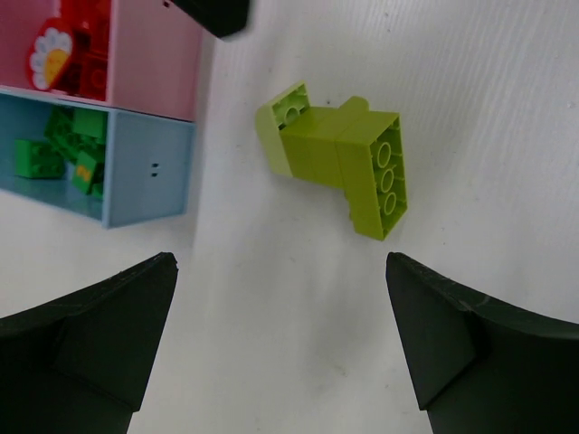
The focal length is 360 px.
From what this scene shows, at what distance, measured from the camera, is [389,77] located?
21.4 cm

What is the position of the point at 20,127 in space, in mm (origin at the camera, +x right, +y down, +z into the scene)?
(-236, -83, 304)

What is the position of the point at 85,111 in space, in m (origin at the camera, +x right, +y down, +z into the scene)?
(-0.157, -0.084, 0.267)

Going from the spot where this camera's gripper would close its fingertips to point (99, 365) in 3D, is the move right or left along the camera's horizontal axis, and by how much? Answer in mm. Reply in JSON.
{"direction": "left", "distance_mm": 46}

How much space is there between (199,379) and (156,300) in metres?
0.204

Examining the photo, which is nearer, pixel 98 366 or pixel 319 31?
pixel 98 366

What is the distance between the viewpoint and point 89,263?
33.9 centimetres

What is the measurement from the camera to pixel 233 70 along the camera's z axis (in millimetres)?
254

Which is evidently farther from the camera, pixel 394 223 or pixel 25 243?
pixel 25 243

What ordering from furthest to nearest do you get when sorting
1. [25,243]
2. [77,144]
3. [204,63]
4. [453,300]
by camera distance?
[25,243], [77,144], [204,63], [453,300]

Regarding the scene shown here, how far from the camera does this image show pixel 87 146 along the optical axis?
297 mm

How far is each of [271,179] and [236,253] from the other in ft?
0.211

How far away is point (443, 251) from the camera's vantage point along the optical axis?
8.43 inches

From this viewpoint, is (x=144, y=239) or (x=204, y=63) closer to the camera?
(x=204, y=63)

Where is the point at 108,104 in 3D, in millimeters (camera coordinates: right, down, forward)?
(-108, -69, 207)

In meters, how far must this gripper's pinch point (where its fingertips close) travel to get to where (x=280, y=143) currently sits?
0.079

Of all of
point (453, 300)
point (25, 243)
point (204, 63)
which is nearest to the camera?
point (453, 300)

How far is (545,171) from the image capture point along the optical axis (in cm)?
18.9

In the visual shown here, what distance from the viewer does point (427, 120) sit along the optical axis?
0.684ft

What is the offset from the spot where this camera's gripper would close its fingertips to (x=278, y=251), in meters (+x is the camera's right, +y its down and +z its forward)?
(-0.004, 0.006, 0.109)

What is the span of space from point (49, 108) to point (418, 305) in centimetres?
35.6

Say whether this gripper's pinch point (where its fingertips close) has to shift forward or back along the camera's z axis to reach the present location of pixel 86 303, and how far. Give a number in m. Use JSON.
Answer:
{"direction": "back", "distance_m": 0.057}

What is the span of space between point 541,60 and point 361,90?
0.095 m

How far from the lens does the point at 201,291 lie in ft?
0.953

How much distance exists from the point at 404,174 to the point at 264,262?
0.120 metres

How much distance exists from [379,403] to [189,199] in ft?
0.676

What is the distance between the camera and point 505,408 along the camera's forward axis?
0.069 meters
